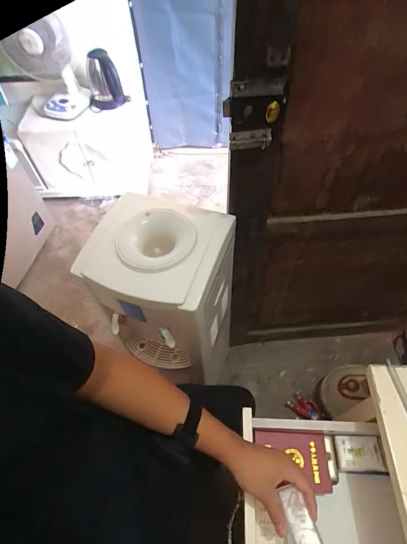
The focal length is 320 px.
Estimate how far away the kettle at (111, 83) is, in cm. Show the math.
Endpoints: (89, 51), (116, 108)
Actual size ≈ 30.2 cm
Size in pixels = sqrt((116 - 89)^2 + (108 - 51)^2) = 63 px
Distance from the camera = focal length * actual size / size in pixels = 320 * 30.2 / 63 = 153.4 cm
